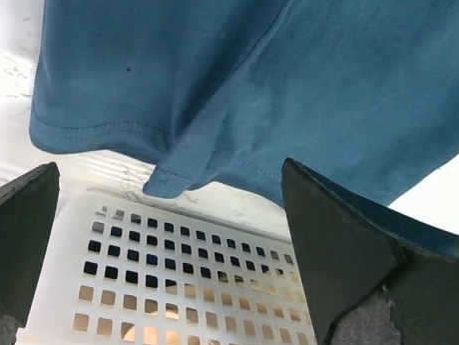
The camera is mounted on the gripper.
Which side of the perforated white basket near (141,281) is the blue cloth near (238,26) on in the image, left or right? Right.
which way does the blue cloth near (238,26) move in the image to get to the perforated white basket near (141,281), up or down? Down.
